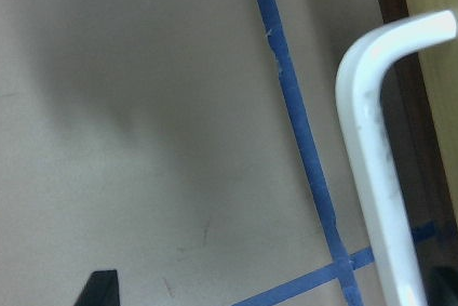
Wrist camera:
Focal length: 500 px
**Figure out the three-component gripper-frame offset to the white bent bar. Answer in a sentence.**
Reaching the white bent bar means the fingers travel 1.3 inches to the right, 2.7 inches up and 0.7 inches forward.

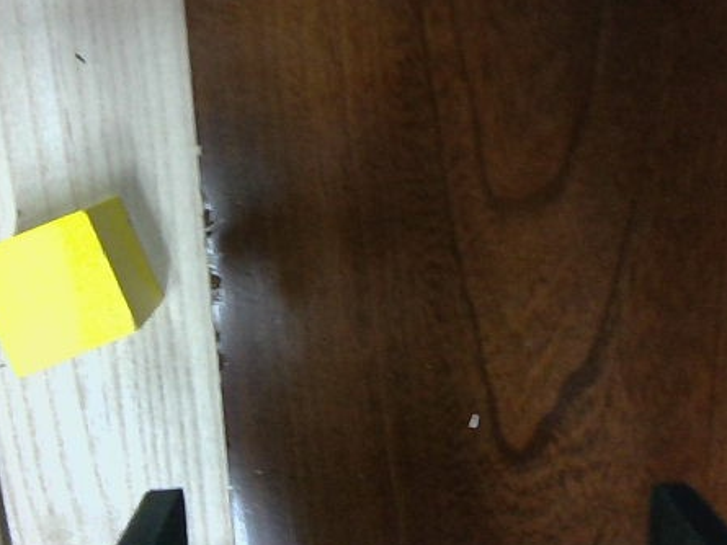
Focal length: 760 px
**Figure out the three-component gripper-frame offset to the block. Answer in a sentence.**
Reaching the block means the fingers travel 4.7 inches to the left, 0.9 inches up and 4.8 inches forward.

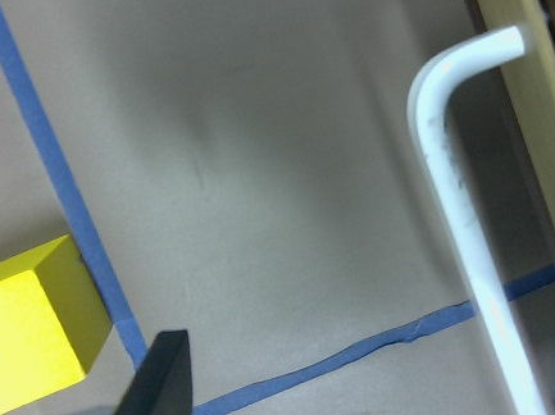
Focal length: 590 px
**Figure out the three-component gripper-frame offset to the white bent bar. Answer in a sentence.**
Reaching the white bent bar means the fingers travel 1.0 inches to the right, 3.0 inches up and 0.4 inches back.

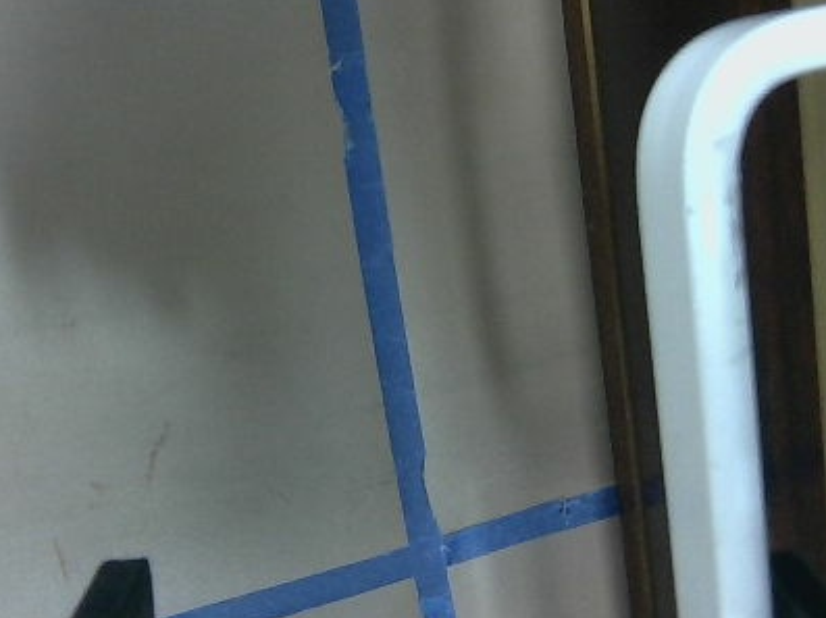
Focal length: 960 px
**Figure out the three-component gripper-frame offset to the white bent bar. Answer in a sentence.**
Reaching the white bent bar means the fingers travel 1.4 inches to the right, 3.1 inches up and 0.6 inches back.

